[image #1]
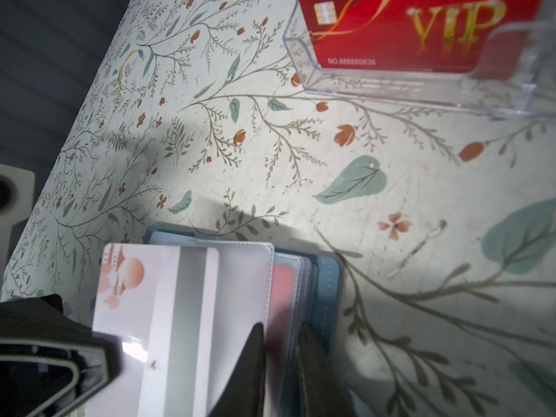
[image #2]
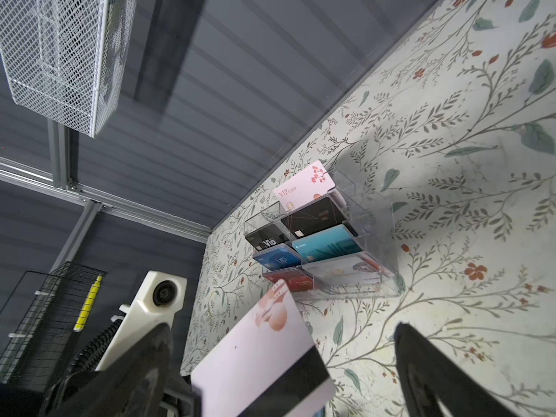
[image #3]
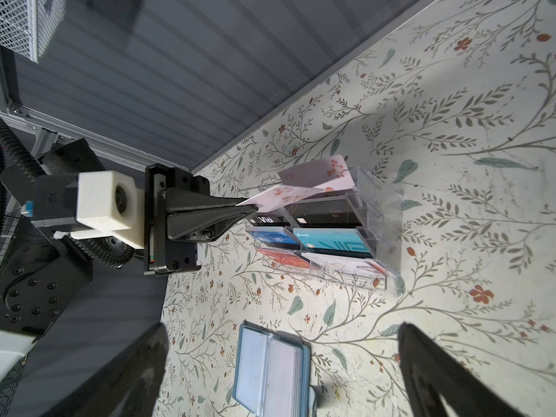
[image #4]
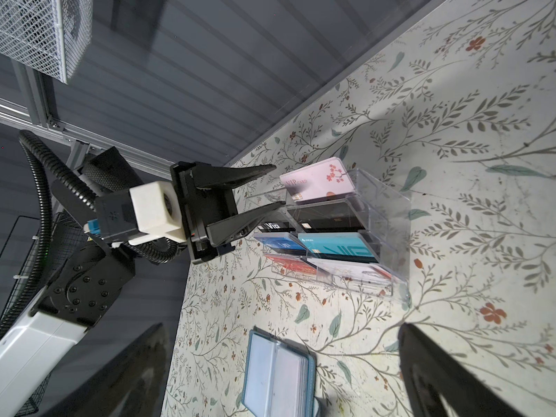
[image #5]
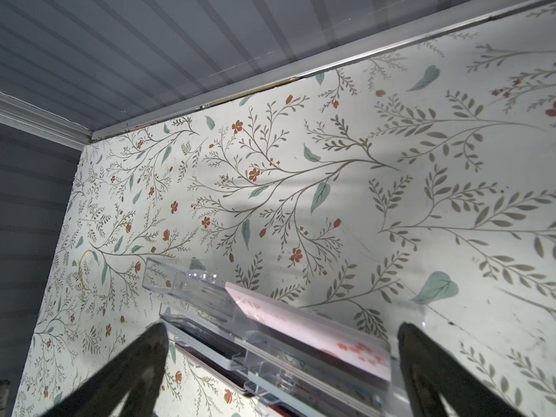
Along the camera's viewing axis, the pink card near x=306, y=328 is 11.2 cm out.
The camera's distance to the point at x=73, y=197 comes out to 55.0 cm.
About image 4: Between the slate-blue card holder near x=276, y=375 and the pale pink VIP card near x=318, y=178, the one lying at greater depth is the slate-blue card holder.
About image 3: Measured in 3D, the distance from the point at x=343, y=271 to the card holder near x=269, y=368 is 17.6 cm.
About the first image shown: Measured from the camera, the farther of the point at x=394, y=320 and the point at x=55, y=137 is the point at x=55, y=137.
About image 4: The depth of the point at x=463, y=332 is 19.2 cm.
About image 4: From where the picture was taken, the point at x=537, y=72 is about 19.1 cm away.
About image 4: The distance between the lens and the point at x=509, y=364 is 16.8 cm.
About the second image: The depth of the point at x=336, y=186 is 23.7 cm.
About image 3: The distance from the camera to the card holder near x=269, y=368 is 33.7 cm.
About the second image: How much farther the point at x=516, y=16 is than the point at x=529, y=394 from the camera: 7.6 cm.
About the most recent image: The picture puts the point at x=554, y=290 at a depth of 14.0 cm.
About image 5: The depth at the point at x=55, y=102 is 50.2 cm.
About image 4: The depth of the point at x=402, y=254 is 24.0 cm.
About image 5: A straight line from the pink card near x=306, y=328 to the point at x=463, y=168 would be 16.7 cm long.
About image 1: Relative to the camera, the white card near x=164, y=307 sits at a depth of 10.0 cm.
